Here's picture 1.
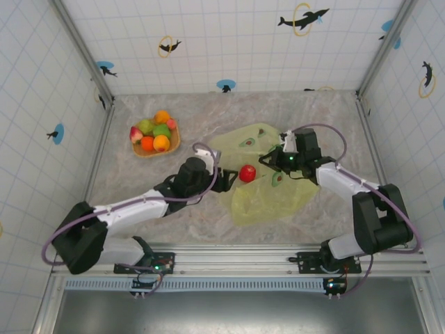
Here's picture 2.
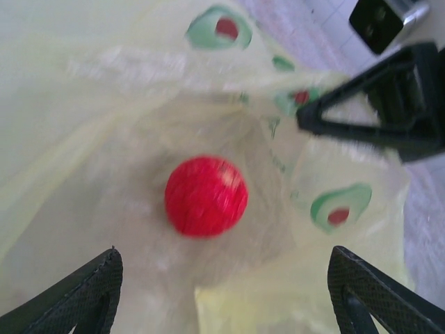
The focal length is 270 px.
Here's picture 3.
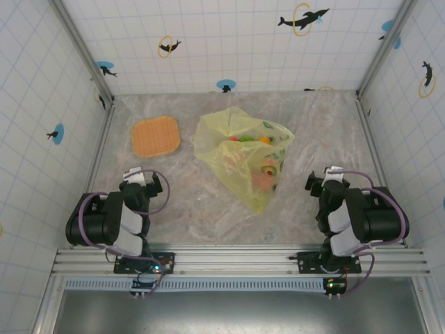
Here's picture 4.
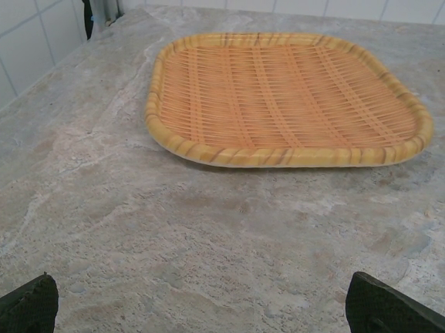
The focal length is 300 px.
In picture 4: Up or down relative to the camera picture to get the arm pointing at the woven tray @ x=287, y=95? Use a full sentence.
For the fingers to point right at the woven tray @ x=287, y=95, the wrist-cam view says move up.

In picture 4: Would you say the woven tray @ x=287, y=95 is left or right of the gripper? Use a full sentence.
To center on the woven tray @ x=287, y=95, the arm must translate right.

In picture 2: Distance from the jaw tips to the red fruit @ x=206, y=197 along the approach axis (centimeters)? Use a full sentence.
In the gripper's forward direction, the gap from the tips to the red fruit @ x=206, y=197 measures 9.6 cm.

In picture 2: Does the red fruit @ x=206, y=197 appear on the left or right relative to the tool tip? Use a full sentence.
The lateral correction needed for the red fruit @ x=206, y=197 is to the left.

